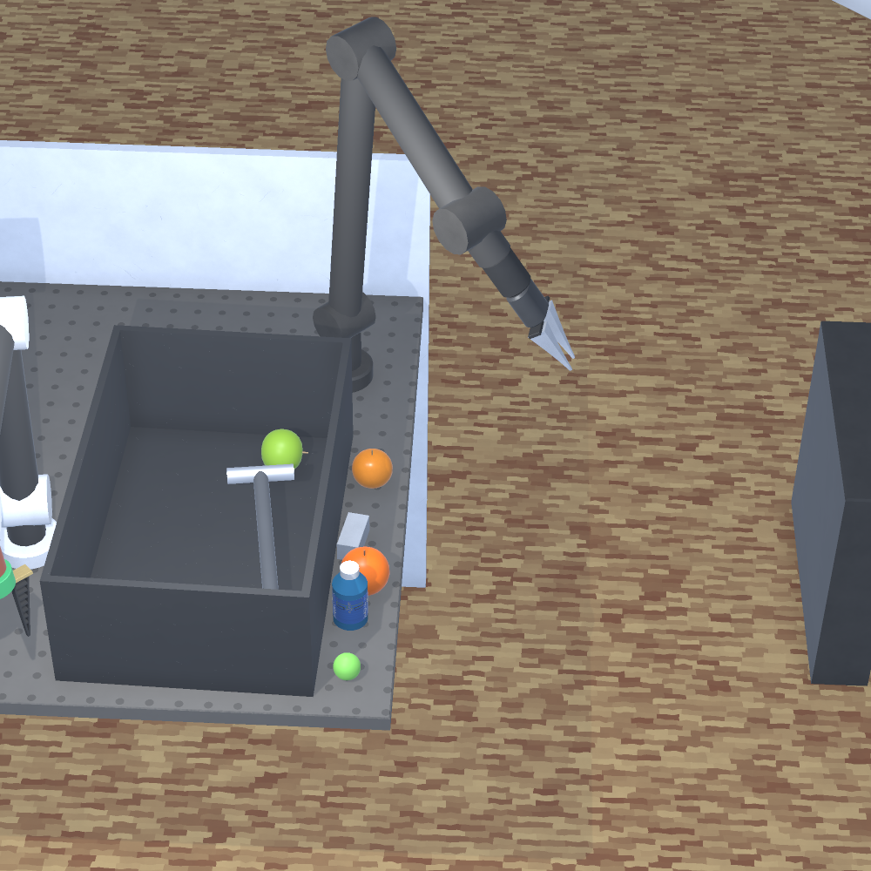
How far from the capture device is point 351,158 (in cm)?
354.9

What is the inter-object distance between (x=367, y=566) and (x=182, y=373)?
1.685ft

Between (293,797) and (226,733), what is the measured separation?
21.0 cm

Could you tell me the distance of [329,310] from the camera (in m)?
3.792

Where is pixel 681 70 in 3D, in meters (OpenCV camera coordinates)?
(0.686, -1.019, 6.122)

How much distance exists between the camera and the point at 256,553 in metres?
3.591

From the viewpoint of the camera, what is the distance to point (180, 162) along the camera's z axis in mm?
3922

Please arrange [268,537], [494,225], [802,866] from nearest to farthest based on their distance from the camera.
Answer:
[494,225]
[268,537]
[802,866]

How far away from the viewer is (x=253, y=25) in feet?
20.574

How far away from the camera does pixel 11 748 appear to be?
428.8 centimetres

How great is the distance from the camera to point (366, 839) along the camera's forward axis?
413.4cm

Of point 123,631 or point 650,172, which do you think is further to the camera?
point 650,172

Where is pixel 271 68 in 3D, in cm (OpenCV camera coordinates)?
(-45.7, -102.1, 610.6)

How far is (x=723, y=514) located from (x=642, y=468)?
22.2 centimetres

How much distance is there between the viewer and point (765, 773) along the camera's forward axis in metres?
4.262

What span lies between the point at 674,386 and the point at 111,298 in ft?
5.109

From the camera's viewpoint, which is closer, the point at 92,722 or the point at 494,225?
the point at 494,225
